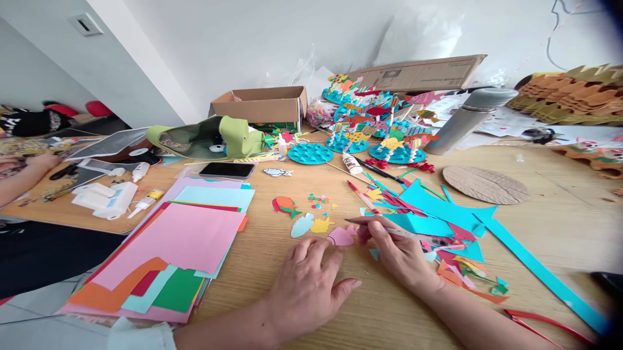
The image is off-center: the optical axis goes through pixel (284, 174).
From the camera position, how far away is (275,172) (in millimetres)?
461

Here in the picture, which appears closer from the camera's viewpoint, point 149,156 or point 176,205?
point 176,205

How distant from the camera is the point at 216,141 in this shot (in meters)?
0.58

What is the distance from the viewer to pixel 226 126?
0.33 m

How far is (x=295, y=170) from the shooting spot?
18.04 inches

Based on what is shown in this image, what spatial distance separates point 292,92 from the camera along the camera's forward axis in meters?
0.64

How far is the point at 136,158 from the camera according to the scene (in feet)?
1.89

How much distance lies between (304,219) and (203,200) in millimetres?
262

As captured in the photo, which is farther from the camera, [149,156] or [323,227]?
[149,156]

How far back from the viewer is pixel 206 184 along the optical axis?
0.44 metres

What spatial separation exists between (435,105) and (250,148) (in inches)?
32.78

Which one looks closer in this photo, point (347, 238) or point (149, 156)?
point (347, 238)

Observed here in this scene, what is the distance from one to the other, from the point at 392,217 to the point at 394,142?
269 millimetres

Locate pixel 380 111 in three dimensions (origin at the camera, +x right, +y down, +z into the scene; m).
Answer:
(0.304, -0.267, 0.484)

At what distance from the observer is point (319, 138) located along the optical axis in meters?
0.60

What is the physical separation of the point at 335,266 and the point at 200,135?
595 mm

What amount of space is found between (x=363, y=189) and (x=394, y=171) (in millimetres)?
129

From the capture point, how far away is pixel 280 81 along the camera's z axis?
2.594 ft

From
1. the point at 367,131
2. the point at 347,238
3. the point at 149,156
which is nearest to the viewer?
the point at 347,238

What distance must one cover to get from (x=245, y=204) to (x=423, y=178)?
1.512 ft

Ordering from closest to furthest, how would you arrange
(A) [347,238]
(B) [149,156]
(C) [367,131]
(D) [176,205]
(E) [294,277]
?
1. (E) [294,277]
2. (A) [347,238]
3. (D) [176,205]
4. (C) [367,131]
5. (B) [149,156]

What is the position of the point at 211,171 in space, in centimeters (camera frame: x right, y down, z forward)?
(-24.0, -1.2, 50.3)

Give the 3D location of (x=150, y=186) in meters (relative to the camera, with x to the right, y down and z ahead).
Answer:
(-0.437, 0.054, 0.495)
